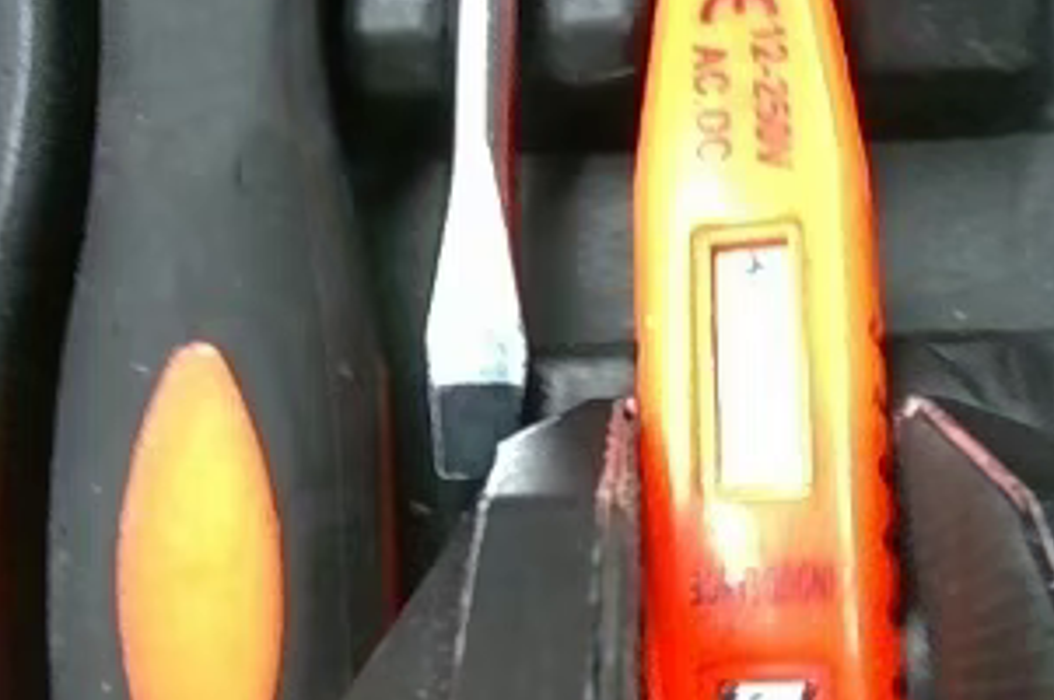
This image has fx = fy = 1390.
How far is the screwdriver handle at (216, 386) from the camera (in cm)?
9.3
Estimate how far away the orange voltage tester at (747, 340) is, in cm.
10.0
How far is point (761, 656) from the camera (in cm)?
9.2
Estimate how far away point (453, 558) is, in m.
0.075
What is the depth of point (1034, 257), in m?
0.121
